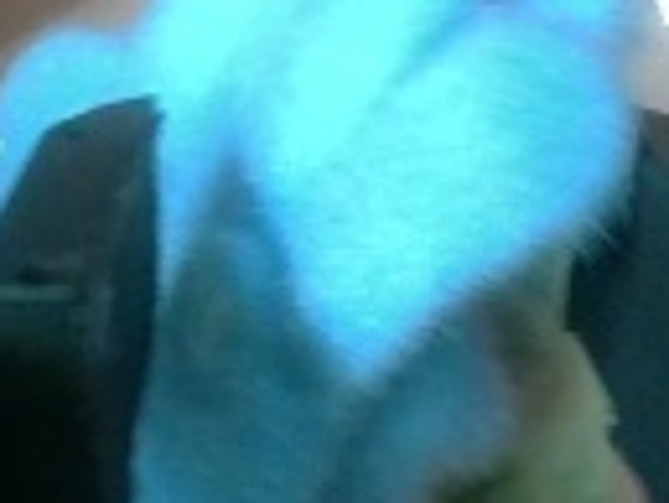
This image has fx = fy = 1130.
**Distance of point (12, 318) from the lens (inches)?**
~2.8 inches

**Distance of point (630, 178) from the lens (inches)?**
~3.6 inches

**How far is point (433, 292) away from point (12, 318) (inches)?**
~1.2 inches

